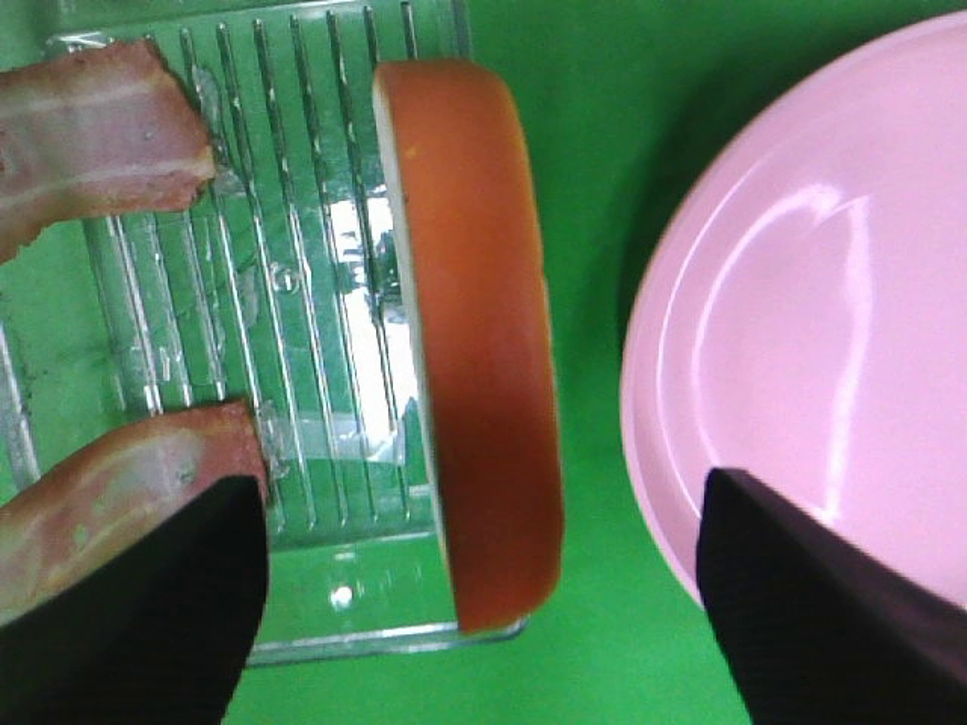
In the tool frame, the up-or-down offset from the tool line to the bacon strip at [101, 135] is 47 mm up.
The arm's lateral step to align the jaws with the bacon strip at [101, 135] is 110 mm left.
For the fingertips to be even with the bacon strip at [101, 135], the arm must advance 128 mm.
